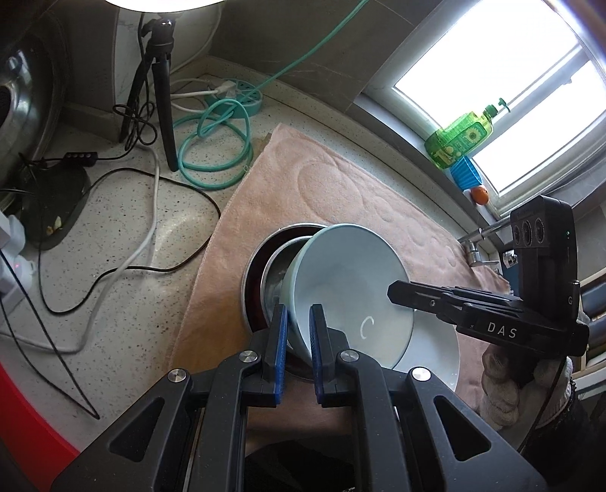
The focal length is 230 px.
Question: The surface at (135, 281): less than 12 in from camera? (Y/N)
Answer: Y

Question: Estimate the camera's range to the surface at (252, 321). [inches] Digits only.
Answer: 6.5

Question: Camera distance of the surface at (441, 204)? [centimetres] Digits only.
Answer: 59.9

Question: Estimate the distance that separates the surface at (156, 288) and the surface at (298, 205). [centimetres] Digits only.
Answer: 20.9

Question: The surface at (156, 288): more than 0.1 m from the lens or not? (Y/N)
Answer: Y

